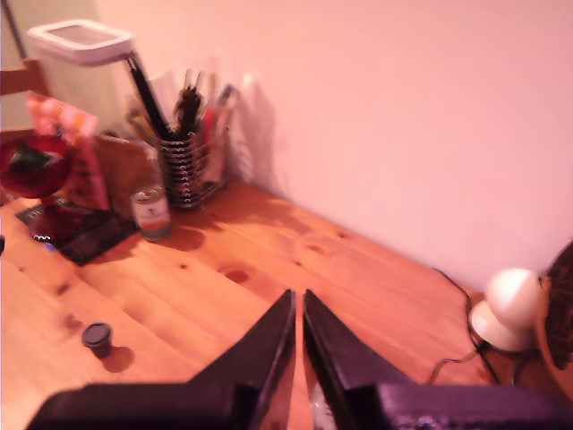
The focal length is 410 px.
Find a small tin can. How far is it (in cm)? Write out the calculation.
Position in the image: (150, 210)
Opposite edges: (146, 186), (156, 238)
Apparent size = √((156 − 146)² + (238 − 186)²) = 53 px
True size ≈ 9.1 cm
Depth = focal length × true size ÷ apparent size = 410 × 9.1 ÷ 53 = 70.4 cm
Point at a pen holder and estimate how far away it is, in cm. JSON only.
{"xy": [183, 166], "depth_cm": 72.3}
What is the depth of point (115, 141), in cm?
66.6
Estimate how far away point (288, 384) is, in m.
0.110
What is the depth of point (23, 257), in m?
0.669
